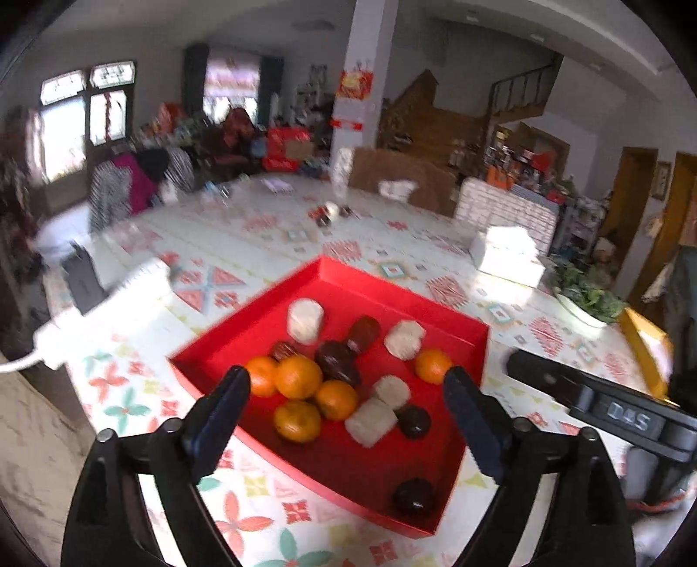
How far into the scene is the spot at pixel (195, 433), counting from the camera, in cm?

In this image, the depth of the spot at pixel (195, 433) is roughly 6.4 cm.

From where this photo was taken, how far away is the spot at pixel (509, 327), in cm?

The spot at pixel (509, 327) appears at a camera distance of 33.8 cm.

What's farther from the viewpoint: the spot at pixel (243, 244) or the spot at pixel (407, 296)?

Between the spot at pixel (407, 296) and the spot at pixel (243, 244), the one that lies farther from the camera is the spot at pixel (243, 244).

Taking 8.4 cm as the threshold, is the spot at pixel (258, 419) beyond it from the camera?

yes

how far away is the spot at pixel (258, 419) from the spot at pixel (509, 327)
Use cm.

The 3D distance between the spot at pixel (509, 327) and the spot at pixel (258, 419) comes to 34.4 cm.

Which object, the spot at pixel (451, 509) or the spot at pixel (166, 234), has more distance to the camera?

Between the spot at pixel (451, 509) and the spot at pixel (166, 234), the greater distance from the camera belongs to the spot at pixel (166, 234).

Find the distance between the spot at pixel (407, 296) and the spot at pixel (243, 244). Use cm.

As the crow flies, the spot at pixel (407, 296) to the spot at pixel (243, 244) is 28.2 cm.

